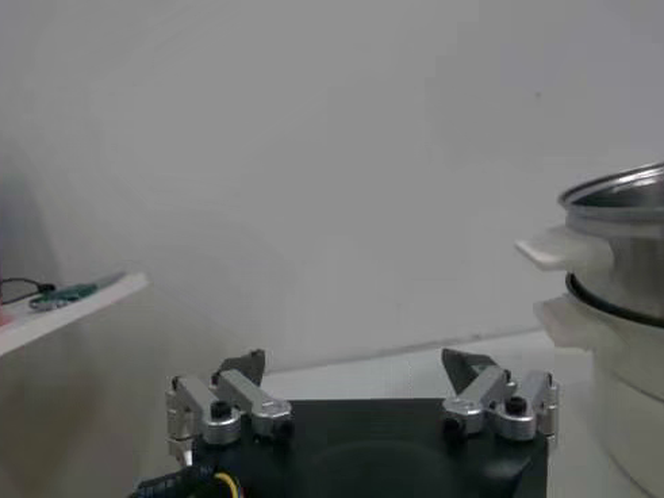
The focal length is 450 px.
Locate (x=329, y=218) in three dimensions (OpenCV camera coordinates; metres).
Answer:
(-0.004, -0.045, 0.662)

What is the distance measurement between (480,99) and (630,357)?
412 millimetres

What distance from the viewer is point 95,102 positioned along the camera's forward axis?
691mm

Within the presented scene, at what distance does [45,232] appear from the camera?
742mm

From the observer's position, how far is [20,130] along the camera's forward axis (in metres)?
0.719

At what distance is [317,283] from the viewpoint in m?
0.682

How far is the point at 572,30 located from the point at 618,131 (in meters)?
0.144

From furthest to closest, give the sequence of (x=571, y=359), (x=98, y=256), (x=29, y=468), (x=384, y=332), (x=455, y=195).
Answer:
(x=29, y=468) → (x=98, y=256) → (x=384, y=332) → (x=455, y=195) → (x=571, y=359)

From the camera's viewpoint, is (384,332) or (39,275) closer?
(384,332)

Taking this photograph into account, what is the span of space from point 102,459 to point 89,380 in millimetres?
152

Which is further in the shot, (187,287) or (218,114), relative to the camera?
(187,287)

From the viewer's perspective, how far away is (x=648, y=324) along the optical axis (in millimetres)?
268

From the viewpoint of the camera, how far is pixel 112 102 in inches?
27.01

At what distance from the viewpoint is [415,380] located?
1.887 feet

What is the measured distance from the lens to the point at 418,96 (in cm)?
61.3

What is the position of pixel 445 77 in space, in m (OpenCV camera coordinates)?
(0.154, -0.232, 0.603)

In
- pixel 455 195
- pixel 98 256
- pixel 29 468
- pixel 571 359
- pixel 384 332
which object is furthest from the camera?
pixel 29 468

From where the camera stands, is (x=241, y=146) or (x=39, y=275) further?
(x=39, y=275)

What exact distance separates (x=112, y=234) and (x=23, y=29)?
1.130 feet

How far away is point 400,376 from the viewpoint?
23.48 inches

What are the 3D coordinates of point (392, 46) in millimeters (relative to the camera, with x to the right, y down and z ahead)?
(83, -276, 607)

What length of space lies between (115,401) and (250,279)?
13.45 inches

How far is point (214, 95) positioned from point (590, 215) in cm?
54.2
